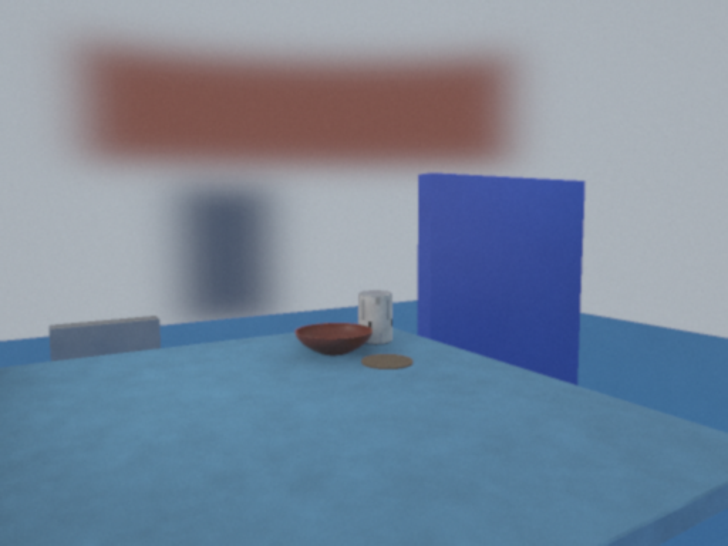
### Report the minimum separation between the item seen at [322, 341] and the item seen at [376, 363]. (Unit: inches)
1.0 in

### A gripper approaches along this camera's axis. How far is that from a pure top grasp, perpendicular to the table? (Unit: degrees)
84 degrees

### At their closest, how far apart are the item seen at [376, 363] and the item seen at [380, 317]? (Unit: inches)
3.4 in

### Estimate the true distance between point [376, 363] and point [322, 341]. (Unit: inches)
4.3 in

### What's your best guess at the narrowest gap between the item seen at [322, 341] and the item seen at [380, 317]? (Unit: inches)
0.4 in

